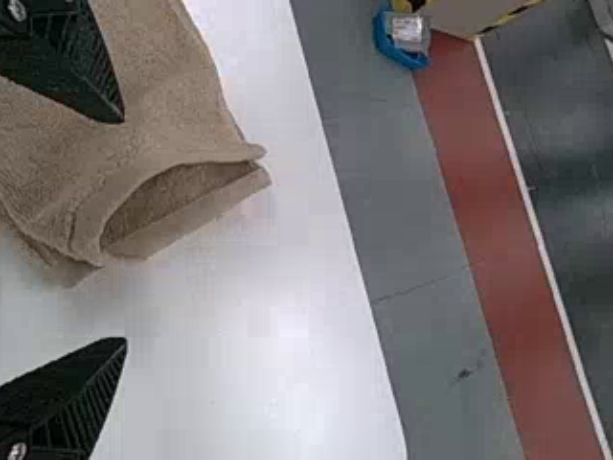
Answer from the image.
Distance of point column 374, row 106 relative to point column 309, row 160? Report lengths in cm. Reply in plain English.
Answer: About 157 centimeters, straight-line.
Could you tell me how far apart point column 265, row 301 and point column 569, row 349 really are? Report lengths in cm. Reply in plain English.
Answer: It comes to 280 centimeters.
Point column 249, row 206 from point column 502, row 54, distance? Report lengths in cm. Reply in plain English.
Answer: My estimate is 324 centimeters.
